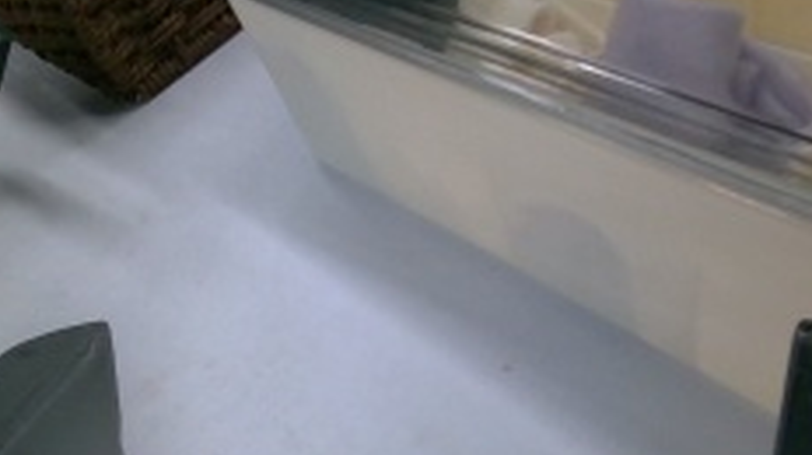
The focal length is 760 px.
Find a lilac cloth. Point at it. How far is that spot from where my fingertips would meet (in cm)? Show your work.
Where the fingertips would meet: pixel (440, 351), depth ≈ 11.2 cm
Lilac cloth: pixel (677, 43), depth ≈ 17.4 cm
Forward = object depth - fingertip depth = 17.4 - 11.2 = 6.2 cm
Right of the fingertips ≈ 5.9 cm
Down from the fingertips ≈ -6.7 cm
Distance = √(forward² + right² + down²) = √(6.2² + 5.9² + (-6.7)²) = 10.9 cm
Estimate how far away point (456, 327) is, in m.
0.215
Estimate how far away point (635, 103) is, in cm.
13.4
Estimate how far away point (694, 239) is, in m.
0.147
